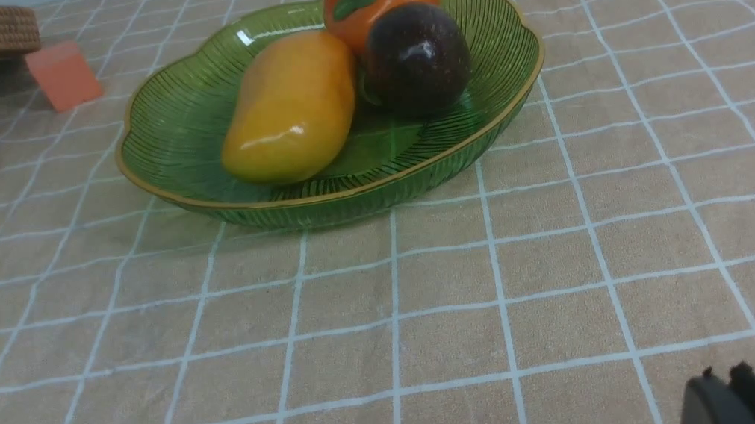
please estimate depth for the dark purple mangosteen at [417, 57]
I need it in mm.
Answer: 377 mm
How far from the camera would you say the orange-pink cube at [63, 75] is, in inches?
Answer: 19.8 in
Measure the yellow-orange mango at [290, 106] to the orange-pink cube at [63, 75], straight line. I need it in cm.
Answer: 25.6 cm
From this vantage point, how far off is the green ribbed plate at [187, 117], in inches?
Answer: 17.4 in
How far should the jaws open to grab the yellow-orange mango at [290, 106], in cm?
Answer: 6.5 cm
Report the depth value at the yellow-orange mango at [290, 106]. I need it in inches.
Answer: 14.2 in
